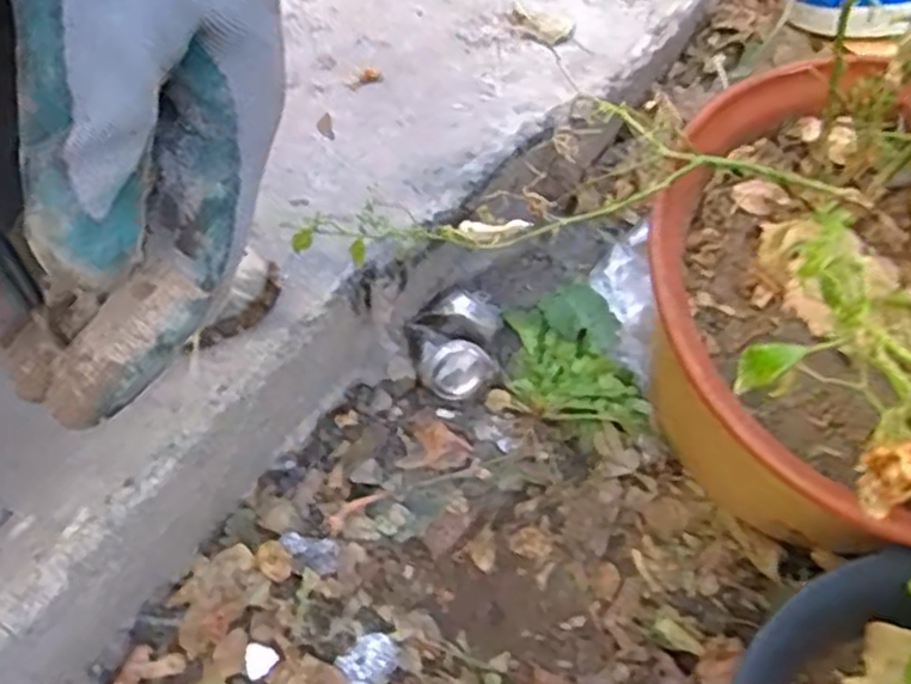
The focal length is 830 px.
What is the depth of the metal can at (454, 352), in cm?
74.6
